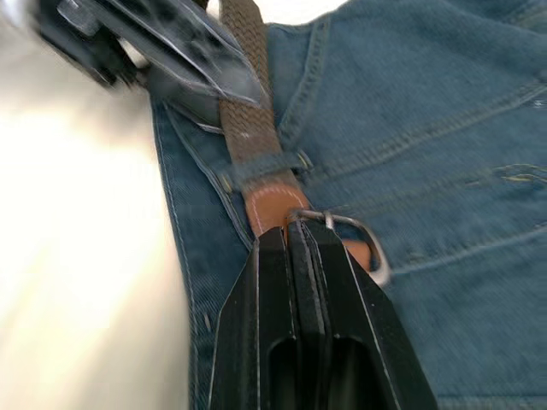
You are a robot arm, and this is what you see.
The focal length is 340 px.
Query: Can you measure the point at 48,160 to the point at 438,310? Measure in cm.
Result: 24.5cm
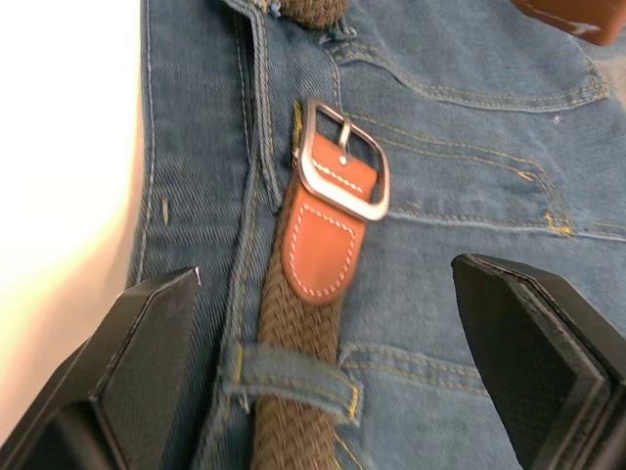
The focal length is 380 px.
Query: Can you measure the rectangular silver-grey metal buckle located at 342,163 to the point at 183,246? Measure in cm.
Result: 6.5cm
